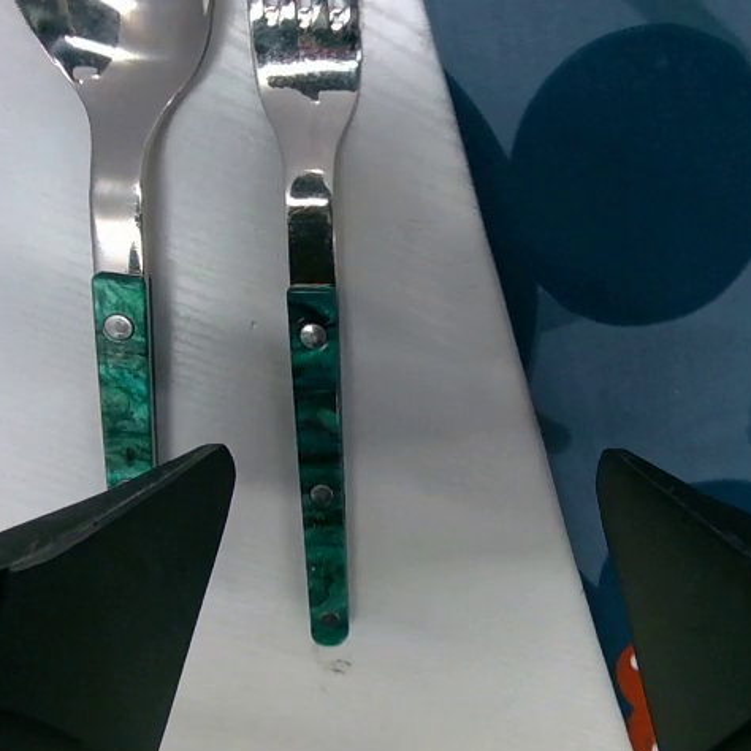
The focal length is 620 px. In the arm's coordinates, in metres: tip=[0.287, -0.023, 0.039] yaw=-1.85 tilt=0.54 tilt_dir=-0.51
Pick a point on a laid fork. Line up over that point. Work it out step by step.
Laid fork: pixel (308, 40)
Going straight down, the gripper lands at: (405, 418)
Offset right in the picture ≈ -0.020 m
Offset up in the picture ≈ 0.093 m
Picture right, in the arm's axes = (cos(yaw), sin(yaw)) = (cos(-1.85), sin(-1.85)) = (-0.276, -0.961)
Picture up, in the arm's axes = (-sin(yaw), cos(yaw)) = (0.961, -0.276)
Move = offset right × picture right + offset up × picture up = -0.020 × (-0.276, -0.961) + 0.093 × (0.961, -0.276) = (0.095, -0.006) m
New position = tip + move = (0.287, -0.023) + (0.095, -0.006) = (0.382, -0.029) m
Distance to move = √(0.095² + (-0.006)²) = 0.095 m
Lined up before the move (within 0.02 m)? 0.095 ≥ 0.02, so no
